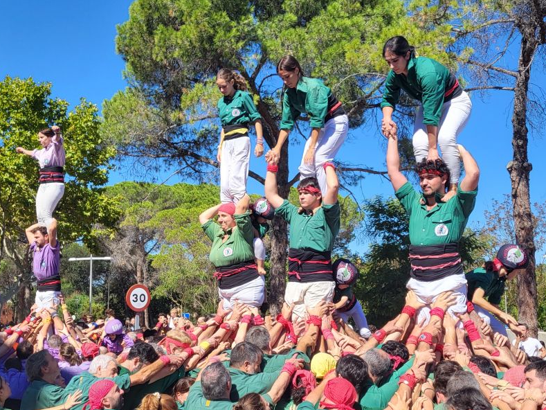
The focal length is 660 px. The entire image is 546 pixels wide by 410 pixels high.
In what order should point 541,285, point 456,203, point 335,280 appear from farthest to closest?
1. point 541,285
2. point 335,280
3. point 456,203

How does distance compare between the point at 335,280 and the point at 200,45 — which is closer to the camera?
the point at 335,280

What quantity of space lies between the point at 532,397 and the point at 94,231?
25.0 m

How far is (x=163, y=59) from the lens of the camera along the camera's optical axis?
17.8 metres

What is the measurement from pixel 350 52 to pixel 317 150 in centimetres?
737

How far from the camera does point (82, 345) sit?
27.5ft

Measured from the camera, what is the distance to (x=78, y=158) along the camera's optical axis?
73.1ft

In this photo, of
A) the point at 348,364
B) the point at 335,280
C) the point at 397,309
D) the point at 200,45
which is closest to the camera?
the point at 348,364

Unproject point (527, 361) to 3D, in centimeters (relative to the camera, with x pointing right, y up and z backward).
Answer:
(235, -144, -616)

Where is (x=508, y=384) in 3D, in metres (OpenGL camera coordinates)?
(1.53, -1.17, -4.33)

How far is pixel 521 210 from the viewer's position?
13328 mm

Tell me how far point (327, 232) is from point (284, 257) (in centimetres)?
997

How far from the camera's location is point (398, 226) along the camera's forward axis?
70.8 feet

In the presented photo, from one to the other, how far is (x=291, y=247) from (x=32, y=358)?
293cm

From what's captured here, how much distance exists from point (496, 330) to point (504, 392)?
335 centimetres

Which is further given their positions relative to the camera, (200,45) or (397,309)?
(397,309)

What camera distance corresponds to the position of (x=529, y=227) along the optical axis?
42.8ft

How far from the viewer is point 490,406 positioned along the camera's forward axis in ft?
12.6

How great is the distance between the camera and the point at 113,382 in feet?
14.4

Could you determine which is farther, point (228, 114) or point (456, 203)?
point (228, 114)

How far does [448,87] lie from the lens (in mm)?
6382

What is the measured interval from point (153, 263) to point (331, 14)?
61.8ft

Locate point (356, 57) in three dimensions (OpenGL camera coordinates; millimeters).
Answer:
(1725, 3057, -13914)
